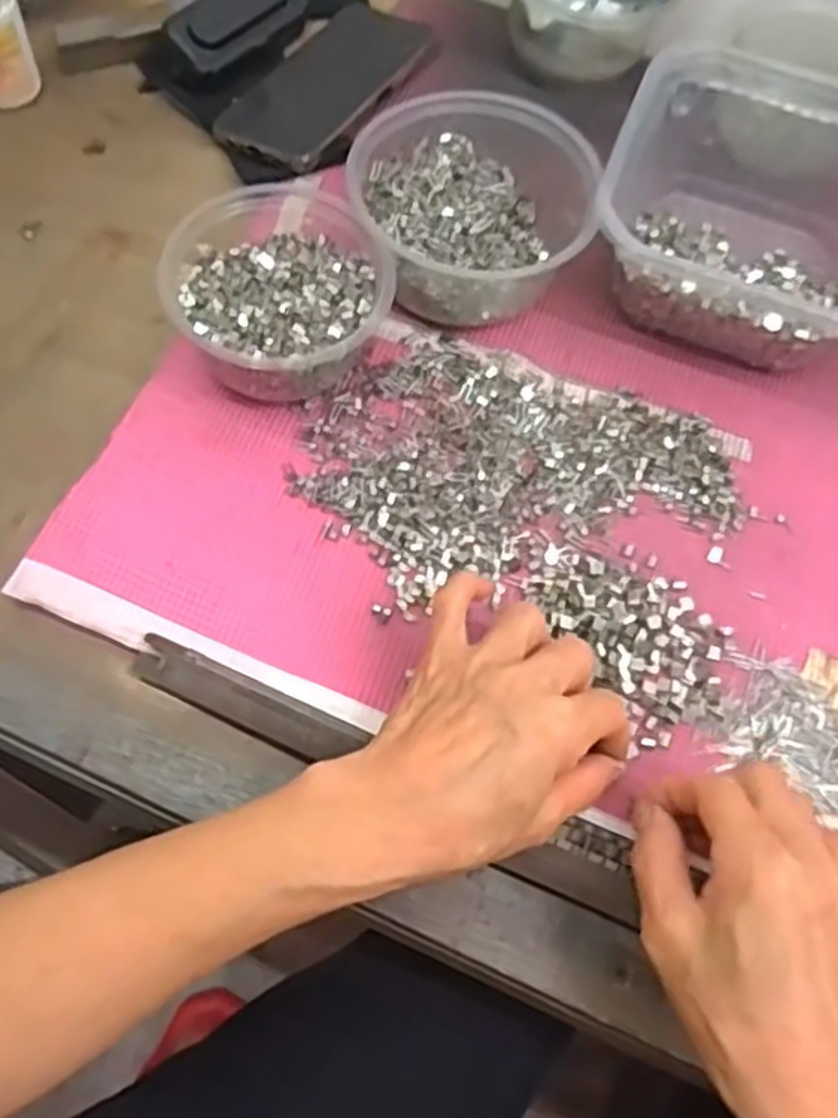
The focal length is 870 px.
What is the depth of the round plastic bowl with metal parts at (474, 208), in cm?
49.1
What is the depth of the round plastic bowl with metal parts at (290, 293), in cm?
46.5
